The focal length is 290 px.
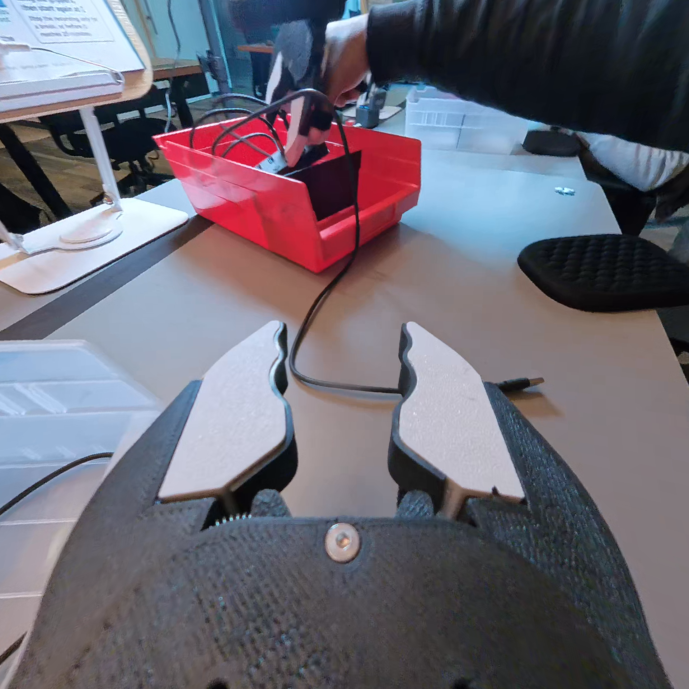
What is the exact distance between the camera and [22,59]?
278mm

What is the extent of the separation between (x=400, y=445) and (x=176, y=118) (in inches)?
129.48

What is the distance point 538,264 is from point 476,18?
24.6 cm

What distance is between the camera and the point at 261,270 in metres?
0.358

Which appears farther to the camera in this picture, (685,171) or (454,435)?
(685,171)

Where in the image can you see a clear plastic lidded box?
(67, 402)

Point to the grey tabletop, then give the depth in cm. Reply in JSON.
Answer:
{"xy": [484, 298], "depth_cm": 32.2}

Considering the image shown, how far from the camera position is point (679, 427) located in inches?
8.66

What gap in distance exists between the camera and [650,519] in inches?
7.07

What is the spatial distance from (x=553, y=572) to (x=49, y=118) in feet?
7.324

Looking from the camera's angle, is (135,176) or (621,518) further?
(135,176)

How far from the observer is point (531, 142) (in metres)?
0.756

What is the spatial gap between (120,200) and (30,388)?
46.7 cm

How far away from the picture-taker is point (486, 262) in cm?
37.0

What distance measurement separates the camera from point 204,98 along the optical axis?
15.195 feet

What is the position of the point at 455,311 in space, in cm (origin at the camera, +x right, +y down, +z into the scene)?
(11.8, -3.5, 30.7)

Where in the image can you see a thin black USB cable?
(319, 299)

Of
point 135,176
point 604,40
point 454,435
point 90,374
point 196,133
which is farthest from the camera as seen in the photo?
point 135,176

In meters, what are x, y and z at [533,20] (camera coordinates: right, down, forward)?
(0.171, -0.294, 0.262)

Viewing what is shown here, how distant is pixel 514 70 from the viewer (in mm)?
288

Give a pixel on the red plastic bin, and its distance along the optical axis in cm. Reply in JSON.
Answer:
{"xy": [283, 219], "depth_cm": 31.3}
